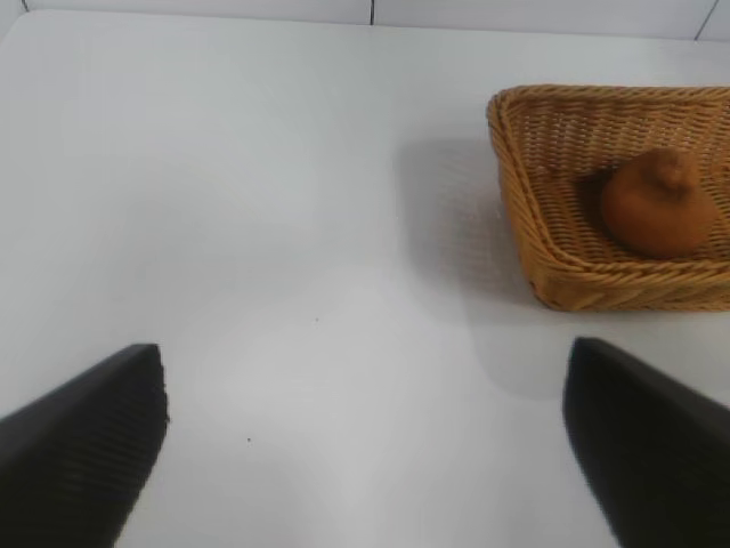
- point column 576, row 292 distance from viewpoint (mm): 392
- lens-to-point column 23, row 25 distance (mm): 631
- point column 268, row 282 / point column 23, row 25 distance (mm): 436
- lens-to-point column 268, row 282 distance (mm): 446
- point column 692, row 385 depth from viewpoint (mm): 411
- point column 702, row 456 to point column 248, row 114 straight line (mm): 539
